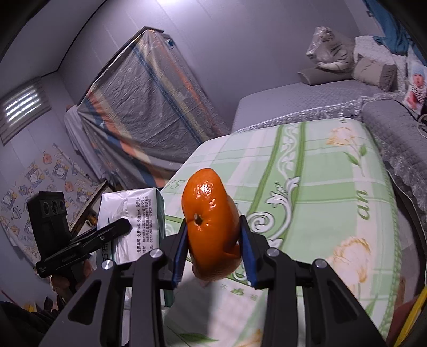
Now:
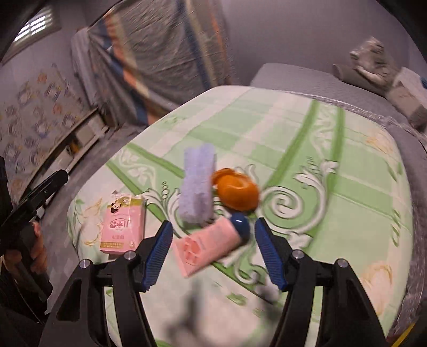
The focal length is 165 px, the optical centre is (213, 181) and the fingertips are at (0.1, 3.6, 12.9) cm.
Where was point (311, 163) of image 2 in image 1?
[278, 186]
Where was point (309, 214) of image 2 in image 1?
[279, 224]
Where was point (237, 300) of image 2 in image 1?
[238, 292]
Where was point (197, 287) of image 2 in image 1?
[212, 291]
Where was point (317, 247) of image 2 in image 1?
[287, 244]
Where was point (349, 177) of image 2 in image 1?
[310, 184]
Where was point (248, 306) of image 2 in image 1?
[246, 295]
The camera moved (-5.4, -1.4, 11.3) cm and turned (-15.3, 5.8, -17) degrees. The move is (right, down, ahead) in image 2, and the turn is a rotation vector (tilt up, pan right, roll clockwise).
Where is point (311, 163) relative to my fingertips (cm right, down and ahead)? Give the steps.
In image 1: (278, 186)
Lens distortion: too large to triangulate
Depth ≈ 24.8 cm
Right of the camera ≈ 17.0 cm
Down from the camera ≈ -3.2 cm
From the fingertips = (right, down, depth) − fingertips = (17.0, -3.2, 24.8) − (0.1, 3.6, 12.9) = (16.9, -6.8, 11.9) cm
Would closing now pinch that exact spot? no
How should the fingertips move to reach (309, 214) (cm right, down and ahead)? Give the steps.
In image 1: (279, 224)
Lens distortion: too large to triangulate
Depth ≈ 19.4 cm
Right of the camera ≈ 13.0 cm
Down from the camera ≈ 4.4 cm
From the fingertips = (right, down, depth) − fingertips = (13.0, 4.4, 19.4) − (0.1, 3.6, 12.9) = (12.9, 0.8, 6.5) cm
Would closing now pinch that exact spot? no
